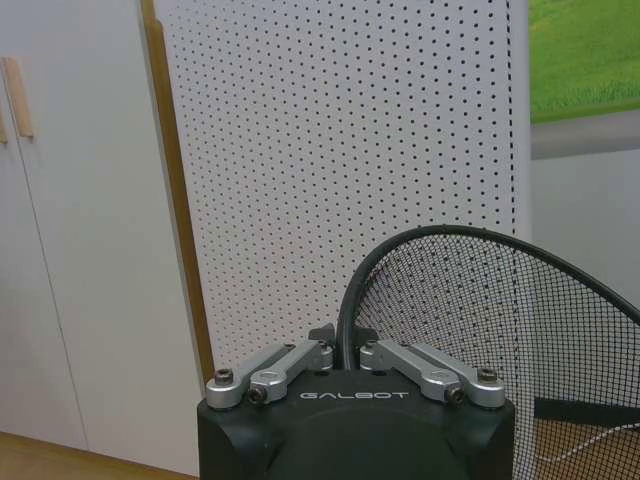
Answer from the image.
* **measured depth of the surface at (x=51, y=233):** 90.4 centimeters
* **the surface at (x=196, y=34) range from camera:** 63.5 centimeters
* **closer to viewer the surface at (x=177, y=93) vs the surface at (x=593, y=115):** the surface at (x=177, y=93)
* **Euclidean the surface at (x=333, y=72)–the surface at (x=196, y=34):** 24.9 centimeters
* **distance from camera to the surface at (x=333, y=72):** 56.4 centimeters
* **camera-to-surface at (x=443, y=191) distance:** 54.0 centimeters
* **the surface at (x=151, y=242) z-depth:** 79.9 centimeters
